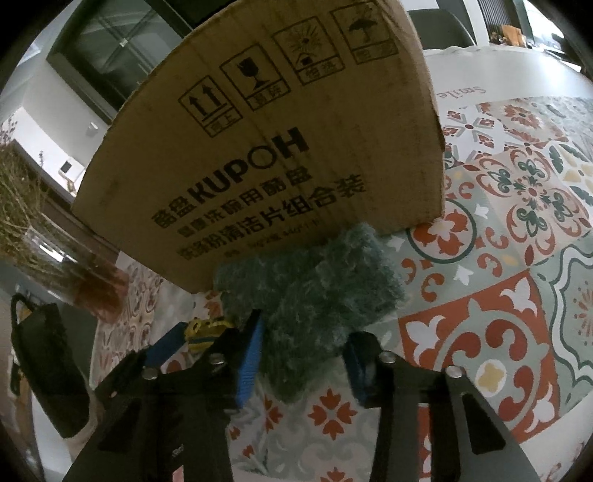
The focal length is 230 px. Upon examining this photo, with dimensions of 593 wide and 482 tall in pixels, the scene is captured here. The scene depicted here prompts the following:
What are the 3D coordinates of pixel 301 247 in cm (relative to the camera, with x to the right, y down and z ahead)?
(0.1, -0.5, 14.7)

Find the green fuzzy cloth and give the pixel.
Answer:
(315,289)

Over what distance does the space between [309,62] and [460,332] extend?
143 mm

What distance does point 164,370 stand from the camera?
0.626 feet

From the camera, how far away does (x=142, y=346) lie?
23.5 centimetres

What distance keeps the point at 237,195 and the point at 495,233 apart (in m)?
0.159

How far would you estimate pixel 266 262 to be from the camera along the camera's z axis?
148 mm

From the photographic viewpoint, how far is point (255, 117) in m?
0.076

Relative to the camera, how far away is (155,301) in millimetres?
264

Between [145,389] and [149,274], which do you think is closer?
[145,389]

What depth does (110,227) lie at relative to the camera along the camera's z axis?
121 mm

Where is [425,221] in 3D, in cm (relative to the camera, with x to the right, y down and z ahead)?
(8.1, -2.2, 13.0)

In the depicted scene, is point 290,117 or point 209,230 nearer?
point 290,117

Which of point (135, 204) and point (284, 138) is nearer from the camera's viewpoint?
point (284, 138)

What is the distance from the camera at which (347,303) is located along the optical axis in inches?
3.93

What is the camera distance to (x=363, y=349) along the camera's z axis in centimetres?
8.5

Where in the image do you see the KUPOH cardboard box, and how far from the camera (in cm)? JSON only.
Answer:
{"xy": [278, 148], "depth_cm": 8.9}

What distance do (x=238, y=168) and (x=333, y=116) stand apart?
4.8cm

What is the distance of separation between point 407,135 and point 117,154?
137 millimetres
